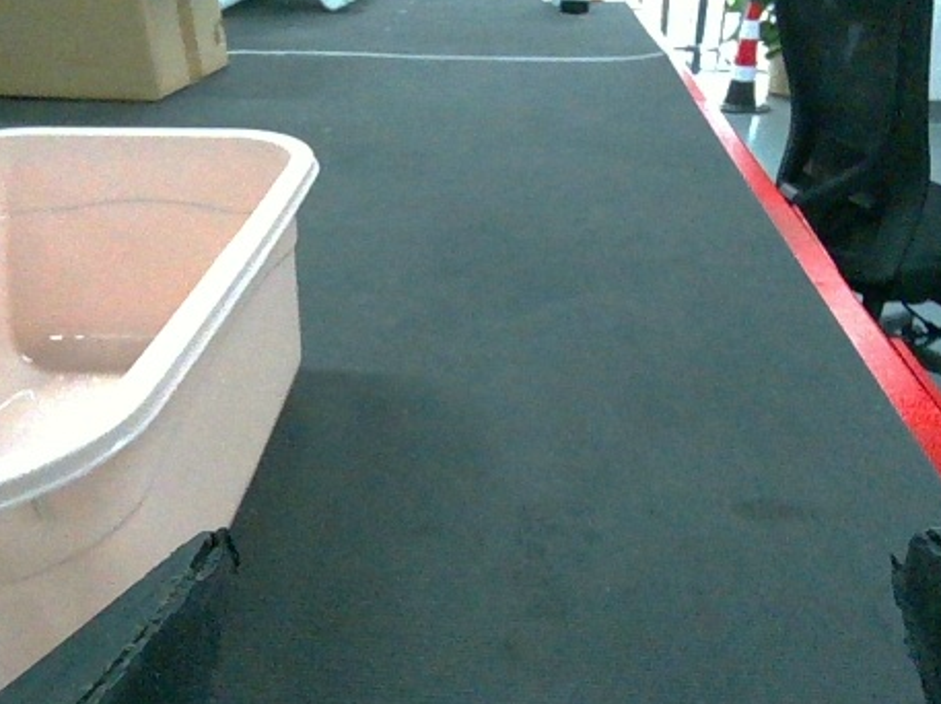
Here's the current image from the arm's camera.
Is the separation between the box @ (21, 595) and the tool tip below 40 centimetres? Yes or no?
yes
